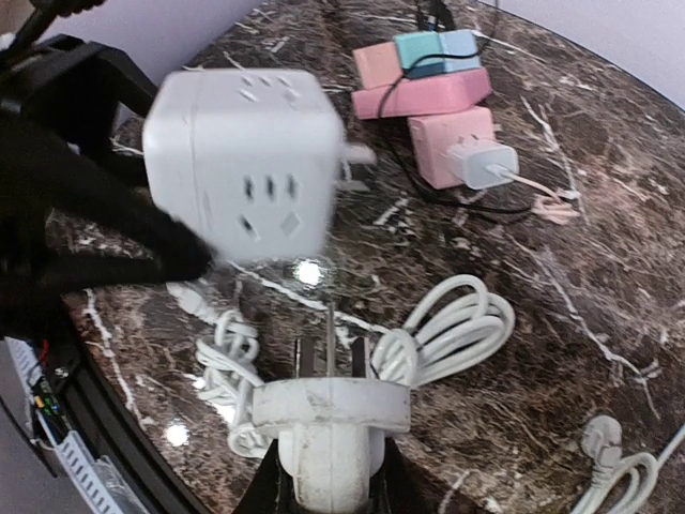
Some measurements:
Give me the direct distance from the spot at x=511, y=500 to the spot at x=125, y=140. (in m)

0.61 metres.

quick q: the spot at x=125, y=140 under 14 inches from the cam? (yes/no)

No.

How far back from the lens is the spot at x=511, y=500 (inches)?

9 inches.

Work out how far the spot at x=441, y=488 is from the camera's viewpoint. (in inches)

9 inches.

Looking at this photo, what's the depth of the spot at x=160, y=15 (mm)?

444 millimetres.

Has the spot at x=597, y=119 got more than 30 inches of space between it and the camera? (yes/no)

No.

